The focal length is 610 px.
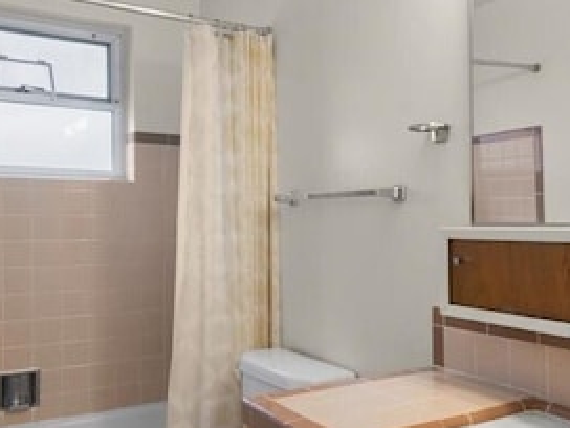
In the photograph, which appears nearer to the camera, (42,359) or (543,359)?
(543,359)

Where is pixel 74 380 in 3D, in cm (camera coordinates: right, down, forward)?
(-95, 77, 280)

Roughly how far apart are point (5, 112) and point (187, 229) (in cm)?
110

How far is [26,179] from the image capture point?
276cm

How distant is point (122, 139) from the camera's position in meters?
3.03

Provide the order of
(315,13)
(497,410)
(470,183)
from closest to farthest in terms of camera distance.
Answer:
(497,410) < (470,183) < (315,13)

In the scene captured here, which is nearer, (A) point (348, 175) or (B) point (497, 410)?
(B) point (497, 410)

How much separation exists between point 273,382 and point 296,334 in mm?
330

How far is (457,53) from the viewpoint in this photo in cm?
163

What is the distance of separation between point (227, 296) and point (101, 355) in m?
0.85

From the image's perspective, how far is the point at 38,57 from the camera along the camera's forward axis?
2942mm

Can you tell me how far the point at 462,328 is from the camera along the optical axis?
1.52 m

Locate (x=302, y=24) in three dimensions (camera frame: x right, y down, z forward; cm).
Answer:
(8, -70, 234)

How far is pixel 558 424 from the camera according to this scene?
118cm

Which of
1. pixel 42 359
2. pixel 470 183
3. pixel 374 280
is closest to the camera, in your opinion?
pixel 470 183

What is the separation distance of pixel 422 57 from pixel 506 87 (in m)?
0.34

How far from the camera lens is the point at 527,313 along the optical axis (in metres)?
1.21

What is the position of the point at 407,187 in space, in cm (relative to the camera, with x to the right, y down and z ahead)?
(37, -7, 179)

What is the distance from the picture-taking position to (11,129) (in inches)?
113

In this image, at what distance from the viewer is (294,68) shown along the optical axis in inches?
94.3

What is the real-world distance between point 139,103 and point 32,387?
54.4 inches

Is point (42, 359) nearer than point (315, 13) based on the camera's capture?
No

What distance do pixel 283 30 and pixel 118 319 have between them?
1.52 metres
